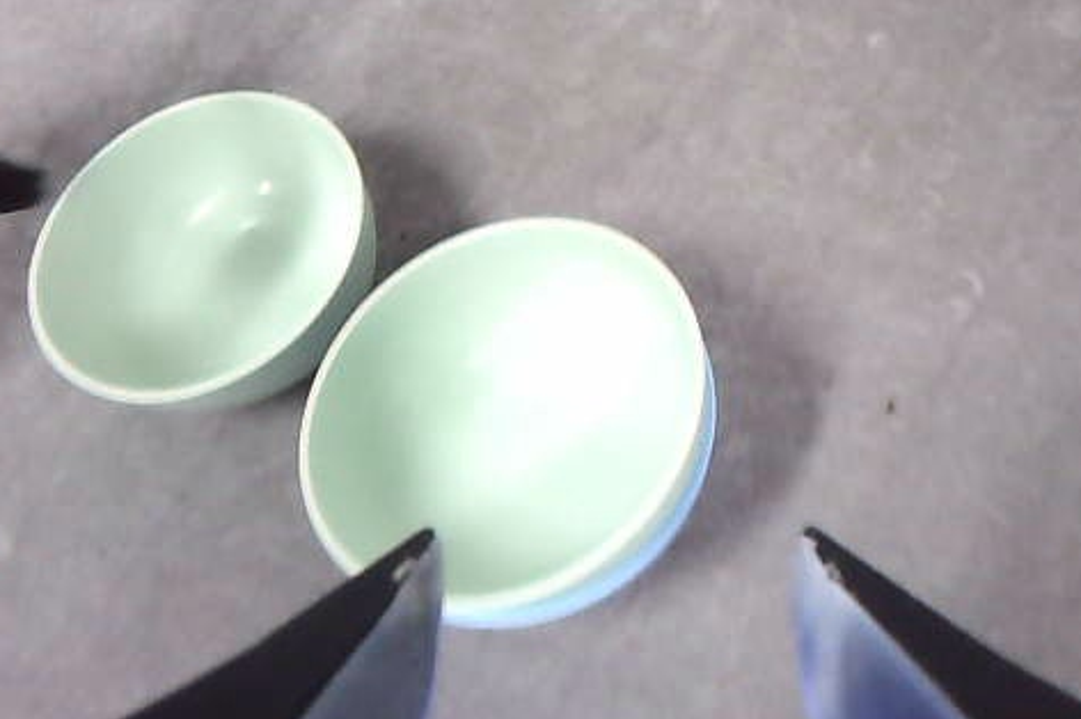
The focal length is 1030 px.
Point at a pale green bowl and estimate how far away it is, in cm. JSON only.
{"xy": [202, 257], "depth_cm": 45.1}
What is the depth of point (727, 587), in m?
0.354
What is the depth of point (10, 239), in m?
0.488
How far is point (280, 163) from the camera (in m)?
0.440
